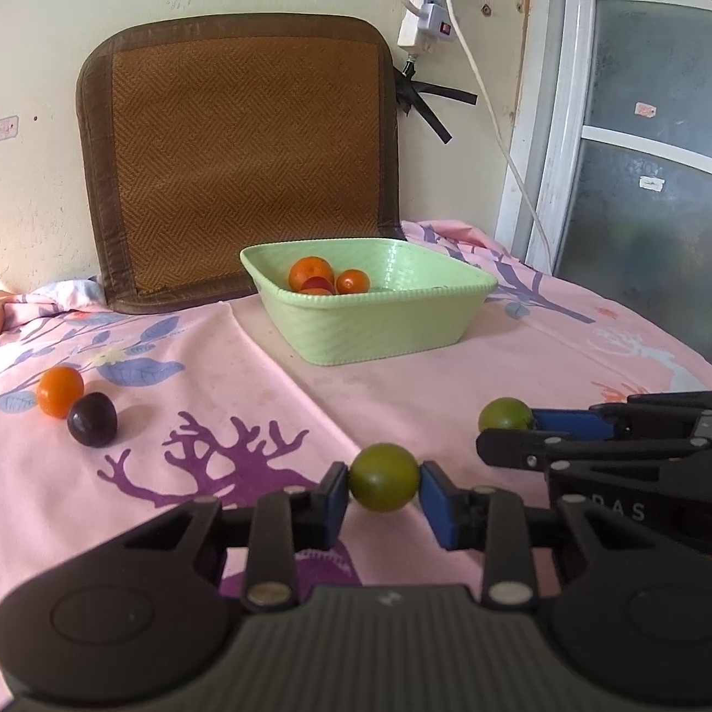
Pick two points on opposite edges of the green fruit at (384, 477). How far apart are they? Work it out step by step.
Actual size ≈ 2.6 cm
Edges: (384, 443), (384, 512)
Size in pixels = 512 - 443 = 69 px
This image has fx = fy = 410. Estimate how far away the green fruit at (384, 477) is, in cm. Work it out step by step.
Distance = focal length × actual size / size in pixels = 410 × 2.6 / 69 = 15.4 cm
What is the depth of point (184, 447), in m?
0.186
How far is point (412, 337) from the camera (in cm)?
28.5
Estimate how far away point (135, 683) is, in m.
0.035
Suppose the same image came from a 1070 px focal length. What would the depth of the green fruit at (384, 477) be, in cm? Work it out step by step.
Distance = focal length × actual size / size in pixels = 1070 × 2.6 / 69 = 40.3 cm
